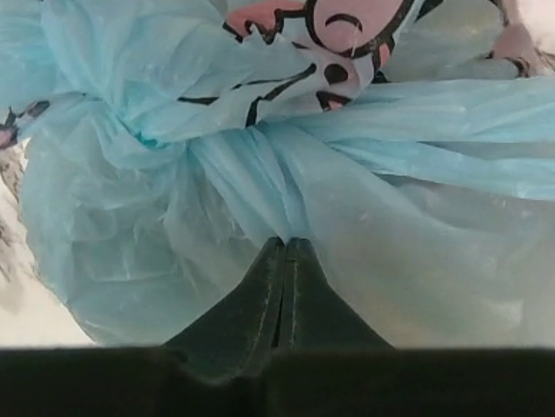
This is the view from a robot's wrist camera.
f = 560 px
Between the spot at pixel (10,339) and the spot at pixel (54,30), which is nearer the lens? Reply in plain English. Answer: Between the spot at pixel (54,30) and the spot at pixel (10,339), the one that comes first in depth is the spot at pixel (54,30).
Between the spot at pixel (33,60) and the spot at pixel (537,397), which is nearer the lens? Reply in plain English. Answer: Between the spot at pixel (537,397) and the spot at pixel (33,60), the one that comes first in depth is the spot at pixel (537,397).
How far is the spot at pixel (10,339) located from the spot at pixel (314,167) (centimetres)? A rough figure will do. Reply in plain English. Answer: The estimated distance from the spot at pixel (314,167) to the spot at pixel (10,339) is 21 centimeters.
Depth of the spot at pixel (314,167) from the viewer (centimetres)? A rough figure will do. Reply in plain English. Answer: The spot at pixel (314,167) has a depth from the camera of 14 centimeters.
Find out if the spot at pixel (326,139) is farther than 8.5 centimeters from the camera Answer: yes
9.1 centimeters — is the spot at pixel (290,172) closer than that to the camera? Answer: no
